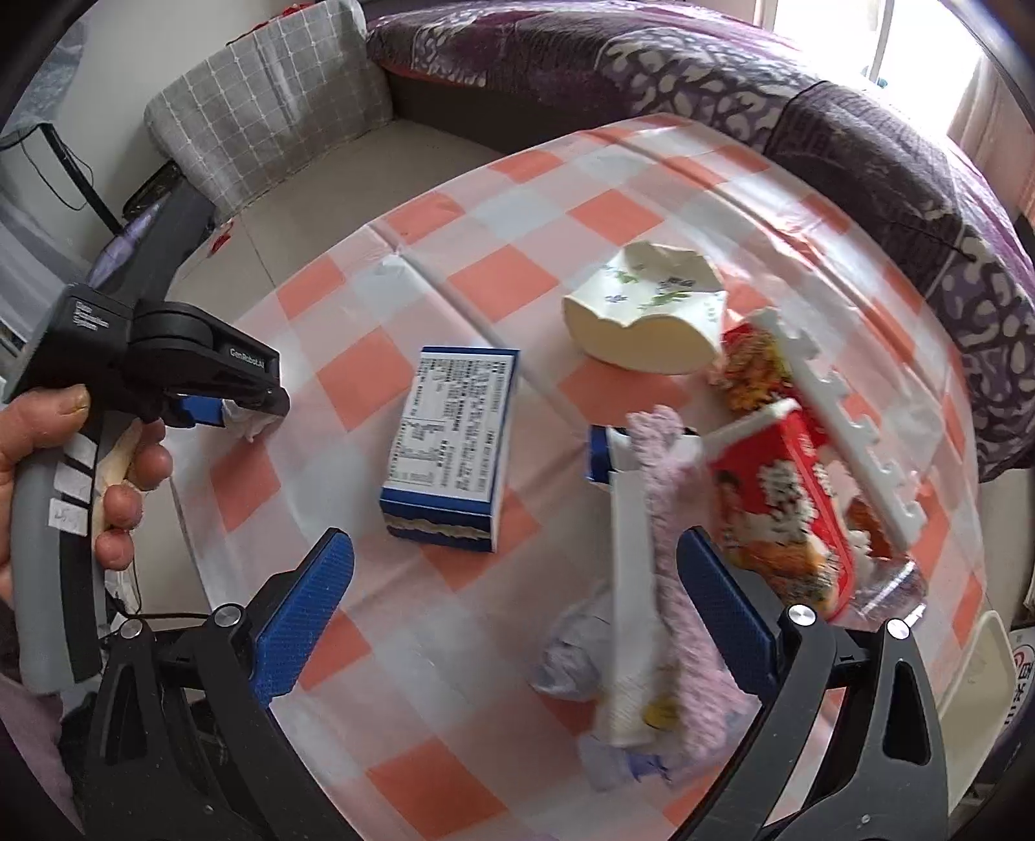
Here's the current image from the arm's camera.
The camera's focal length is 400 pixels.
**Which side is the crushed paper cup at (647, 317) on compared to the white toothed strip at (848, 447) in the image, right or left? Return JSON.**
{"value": "left"}

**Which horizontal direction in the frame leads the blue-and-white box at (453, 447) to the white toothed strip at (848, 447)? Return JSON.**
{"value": "right"}

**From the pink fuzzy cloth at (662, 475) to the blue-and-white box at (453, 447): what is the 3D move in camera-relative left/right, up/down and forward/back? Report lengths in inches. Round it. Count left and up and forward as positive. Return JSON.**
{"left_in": 3, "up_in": 0, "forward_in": 2}

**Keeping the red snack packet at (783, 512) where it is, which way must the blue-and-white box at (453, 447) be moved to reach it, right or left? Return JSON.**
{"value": "right"}

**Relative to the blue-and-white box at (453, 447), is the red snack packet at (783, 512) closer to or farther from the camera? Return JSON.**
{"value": "closer"}

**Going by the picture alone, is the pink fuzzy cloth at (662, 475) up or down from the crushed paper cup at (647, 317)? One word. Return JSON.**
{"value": "down"}

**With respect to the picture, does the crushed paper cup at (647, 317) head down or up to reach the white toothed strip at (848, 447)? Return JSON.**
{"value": "down"}

